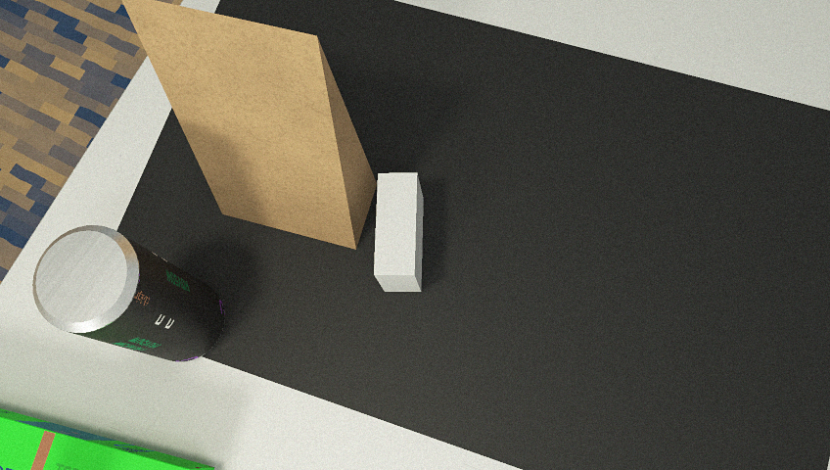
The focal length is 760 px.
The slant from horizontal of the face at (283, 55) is 76°.
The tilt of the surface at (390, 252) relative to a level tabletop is 0°.
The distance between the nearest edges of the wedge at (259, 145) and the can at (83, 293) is 4.8 centimetres.
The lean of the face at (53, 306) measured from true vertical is 90°.
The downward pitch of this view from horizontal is 74°.
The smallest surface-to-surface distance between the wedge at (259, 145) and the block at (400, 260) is 1.0 centimetres.
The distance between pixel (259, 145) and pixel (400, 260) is 10.2 centimetres.
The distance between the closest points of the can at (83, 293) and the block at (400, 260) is 10.3 centimetres.
